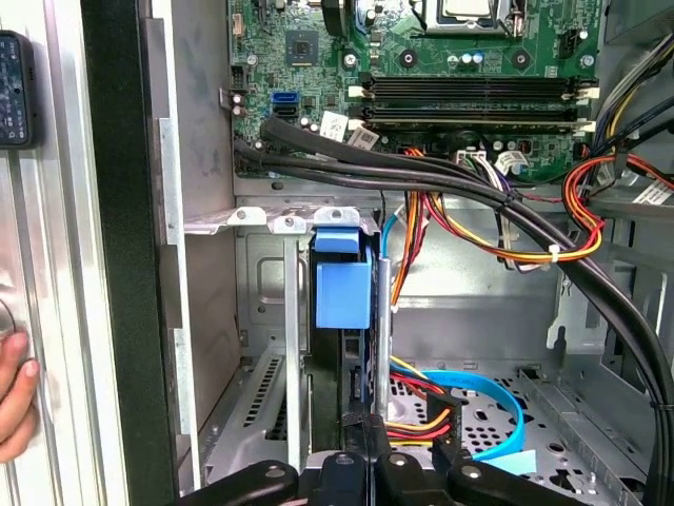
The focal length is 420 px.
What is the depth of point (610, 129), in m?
0.274
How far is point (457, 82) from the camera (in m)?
0.272
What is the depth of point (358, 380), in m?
0.176
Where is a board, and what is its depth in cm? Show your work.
Position in the image: (265, 71)
Opposite edges: (235, 72), (594, 72)
Size in the image = 594 - 235 = 359 px
True size ~ 23.8 cm
Distance = focal length * true size / size in the image = 420 * 23.8 / 359 = 27.8 cm
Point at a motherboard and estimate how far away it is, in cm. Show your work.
Position in the image: (440, 78)
Opposite edges: (231, 90), (596, 90)
Size in the image = 596 - 231 = 365 px
True size ~ 23.3 cm
Distance = focal length * true size / size in the image = 420 * 23.3 / 365 = 26.8 cm
